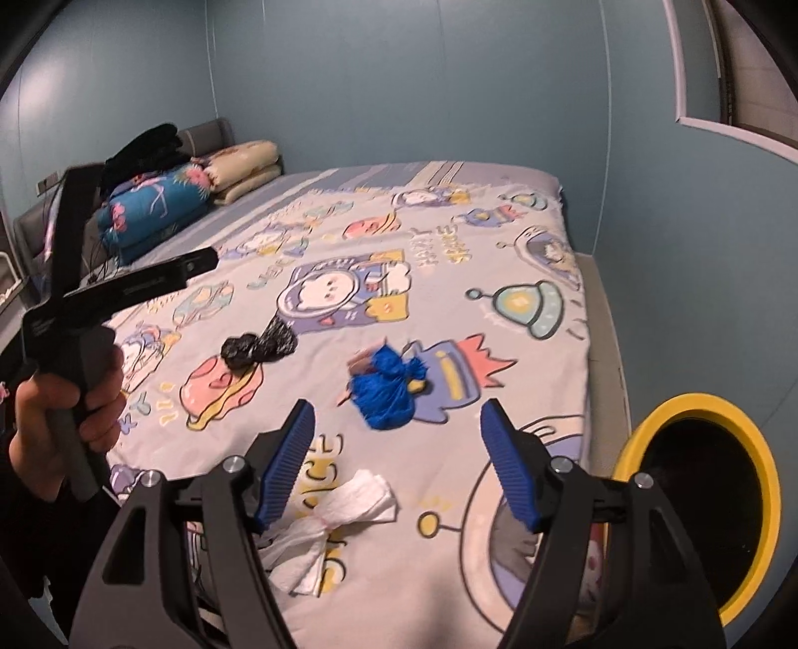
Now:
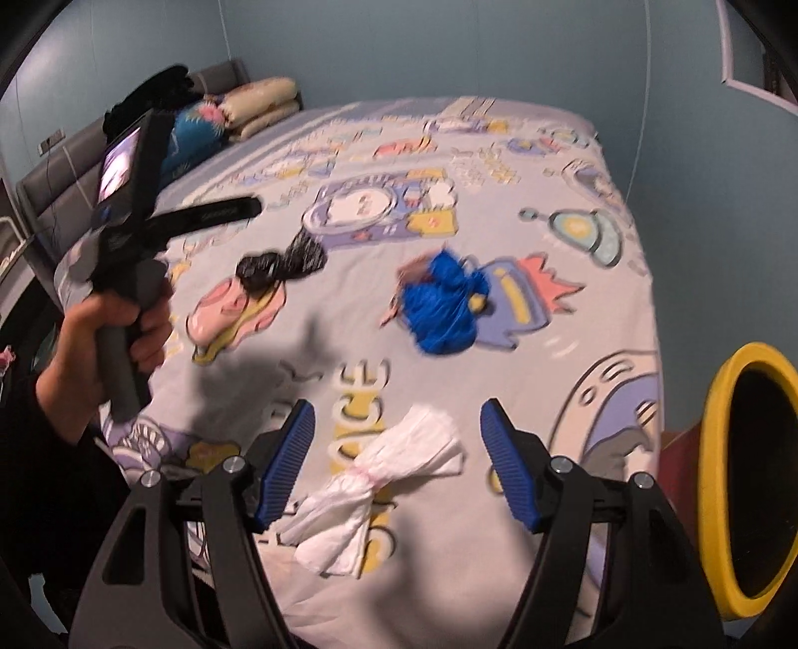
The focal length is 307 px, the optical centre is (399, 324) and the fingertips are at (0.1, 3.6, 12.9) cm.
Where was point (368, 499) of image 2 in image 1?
[323, 537]
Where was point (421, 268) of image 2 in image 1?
[365, 361]
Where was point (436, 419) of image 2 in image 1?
[373, 479]
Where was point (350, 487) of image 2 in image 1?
[309, 528]
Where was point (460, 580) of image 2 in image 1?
[396, 600]
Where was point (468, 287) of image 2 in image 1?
[405, 374]
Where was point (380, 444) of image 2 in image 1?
[332, 497]
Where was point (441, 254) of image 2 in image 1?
[382, 348]
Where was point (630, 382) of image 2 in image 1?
[550, 444]
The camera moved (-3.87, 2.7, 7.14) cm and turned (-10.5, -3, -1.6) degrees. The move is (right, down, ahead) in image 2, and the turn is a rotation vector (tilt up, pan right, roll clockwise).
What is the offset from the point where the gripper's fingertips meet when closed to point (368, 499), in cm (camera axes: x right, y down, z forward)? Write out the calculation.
In image 1: (323, 537)
Lens distortion: too large to triangulate
Depth: about 17.4 cm
Right of the camera: about -2.0 cm
Down from the camera: about 11.3 cm
From the fingertips = (right, down, depth) - fingertips = (-2.0, 11.3, 17.4) - (0.1, 3.6, 12.9) = (-2.1, 7.7, 4.5) cm
Would closing now pinch that exact spot? no
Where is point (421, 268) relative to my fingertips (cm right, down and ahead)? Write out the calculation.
In image 1: (365, 361)
Lens distortion: small
With the camera's turn undone = (365, 361) rotated by (10.5, 3, 1.6) degrees = (381, 304)
Shift in x = 381 - 421 = -40 px
Pixels from centre = 381 - 399 = -18 px
Depth = (focal length * move right - pixels from centre * move ahead) / shift = (307 * (-3.87) - (-18) * 7.14) / (-40) = (-1188.09 - (-128.52)) / (-40) = -1059.57 / (-40) = 26.5 cm
Right of the camera = (x - centre x) * depth / focal length = (421 - 399) * 26.5 / 307 = 1.9 cm
Down from the camera = (y - centre y) * depth / focal length = (268 - 324) * 26.5 / 307 = -4.8 cm
From the fingertips = (right, down, depth) - fingertips = (1.9, -4.8, 26.5) - (0.1, 3.6, 12.9) = (1.8, -8.4, 13.6) cm
Would closing now pinch that exact spot? no
